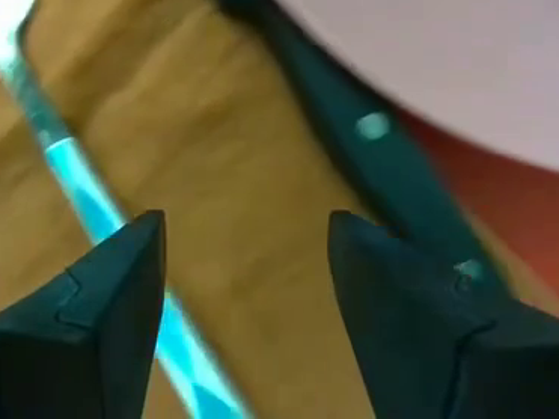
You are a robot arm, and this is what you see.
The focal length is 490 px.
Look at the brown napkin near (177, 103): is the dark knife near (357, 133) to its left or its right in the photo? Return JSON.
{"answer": "right"}
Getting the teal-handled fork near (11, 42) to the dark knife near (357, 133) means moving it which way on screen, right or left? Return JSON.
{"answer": "right"}
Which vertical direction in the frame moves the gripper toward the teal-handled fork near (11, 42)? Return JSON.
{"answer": "up"}
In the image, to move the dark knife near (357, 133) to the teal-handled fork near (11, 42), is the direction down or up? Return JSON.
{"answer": "up"}
